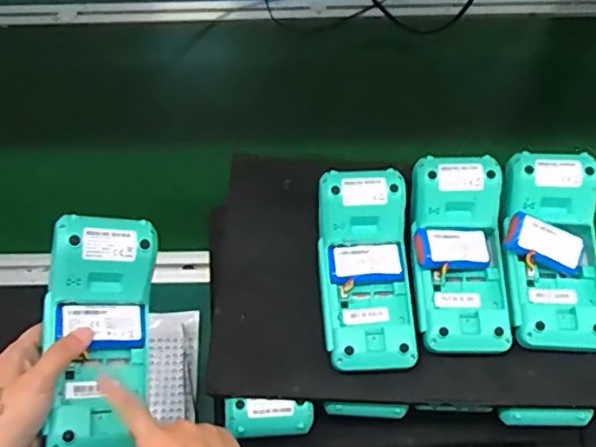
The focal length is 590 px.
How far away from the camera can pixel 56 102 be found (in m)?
1.074

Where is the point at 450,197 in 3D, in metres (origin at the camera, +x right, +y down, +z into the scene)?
(0.138, -0.023, 0.539)

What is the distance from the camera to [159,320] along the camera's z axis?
0.714 meters

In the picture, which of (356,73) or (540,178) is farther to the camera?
(356,73)

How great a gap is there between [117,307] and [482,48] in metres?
0.768

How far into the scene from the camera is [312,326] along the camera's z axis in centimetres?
53.4

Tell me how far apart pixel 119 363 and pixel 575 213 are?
16.41 inches

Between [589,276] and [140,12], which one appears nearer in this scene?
[589,276]

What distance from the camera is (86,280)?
455mm

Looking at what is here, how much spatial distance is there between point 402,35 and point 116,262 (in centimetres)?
67.4

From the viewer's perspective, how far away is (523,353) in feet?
1.697

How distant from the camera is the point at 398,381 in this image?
0.513m

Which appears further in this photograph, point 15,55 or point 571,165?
point 15,55

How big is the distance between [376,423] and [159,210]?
425 millimetres

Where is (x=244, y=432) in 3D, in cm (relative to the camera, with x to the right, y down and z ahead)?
(-4.6, 17.9, 50.6)

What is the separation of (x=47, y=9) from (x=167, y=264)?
0.512 meters

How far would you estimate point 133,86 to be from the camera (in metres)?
1.027

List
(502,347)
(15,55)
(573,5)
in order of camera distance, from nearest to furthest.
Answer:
(502,347) → (573,5) → (15,55)

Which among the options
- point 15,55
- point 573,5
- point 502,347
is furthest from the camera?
point 15,55

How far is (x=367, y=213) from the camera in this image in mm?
533

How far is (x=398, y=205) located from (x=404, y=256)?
0.047 m

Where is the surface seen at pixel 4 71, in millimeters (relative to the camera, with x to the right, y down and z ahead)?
(-512, -265, 1033)

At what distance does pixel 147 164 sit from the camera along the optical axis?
2.766ft
